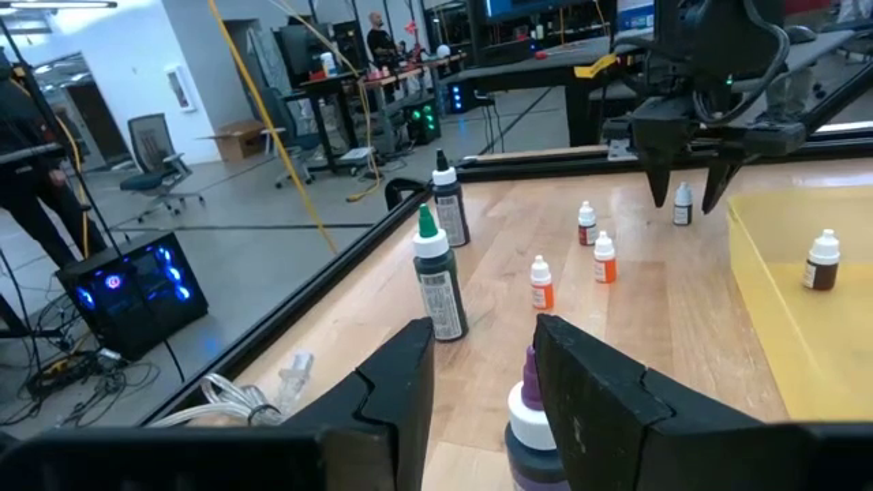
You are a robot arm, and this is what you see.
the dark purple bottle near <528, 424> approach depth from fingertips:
7.3 centimetres
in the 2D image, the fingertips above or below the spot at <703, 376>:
above
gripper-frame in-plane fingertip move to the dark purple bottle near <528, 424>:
3.2 centimetres right; 9.5 centimetres down
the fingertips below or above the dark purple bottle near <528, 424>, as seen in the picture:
above
